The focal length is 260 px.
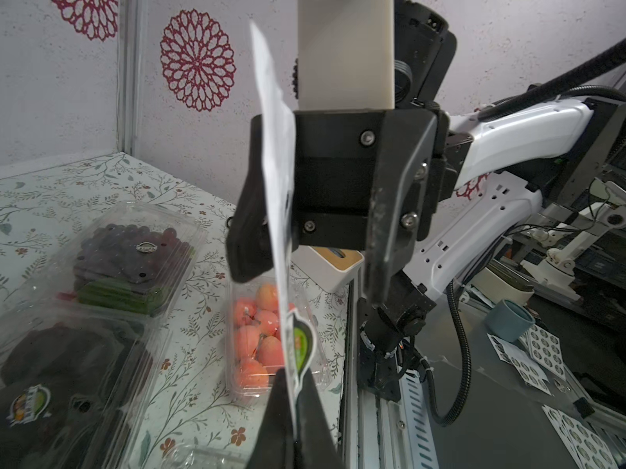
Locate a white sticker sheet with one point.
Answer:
(276, 162)

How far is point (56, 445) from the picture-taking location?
7.06 inches

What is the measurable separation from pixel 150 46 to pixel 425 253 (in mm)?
787

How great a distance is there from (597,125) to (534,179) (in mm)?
69

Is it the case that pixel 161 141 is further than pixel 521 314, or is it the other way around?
pixel 161 141

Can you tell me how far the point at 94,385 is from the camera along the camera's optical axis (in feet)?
0.72

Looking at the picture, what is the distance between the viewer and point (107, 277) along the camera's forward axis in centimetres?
29.7

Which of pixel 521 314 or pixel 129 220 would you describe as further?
pixel 521 314

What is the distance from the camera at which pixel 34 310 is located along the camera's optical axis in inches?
12.19

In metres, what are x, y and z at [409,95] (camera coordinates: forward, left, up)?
(0.175, -0.063, 0.085)

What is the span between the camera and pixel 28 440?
175 millimetres

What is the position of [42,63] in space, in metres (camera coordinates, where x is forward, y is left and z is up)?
(0.487, 0.538, 0.319)

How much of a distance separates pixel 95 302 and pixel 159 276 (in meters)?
0.07

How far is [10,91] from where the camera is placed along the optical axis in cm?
45.5

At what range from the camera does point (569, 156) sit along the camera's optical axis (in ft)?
1.04

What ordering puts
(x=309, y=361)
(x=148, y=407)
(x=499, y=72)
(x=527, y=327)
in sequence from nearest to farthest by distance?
(x=309, y=361) → (x=148, y=407) → (x=499, y=72) → (x=527, y=327)

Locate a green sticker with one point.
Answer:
(302, 345)

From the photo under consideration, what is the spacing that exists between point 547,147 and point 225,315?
464 mm

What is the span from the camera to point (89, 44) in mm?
560
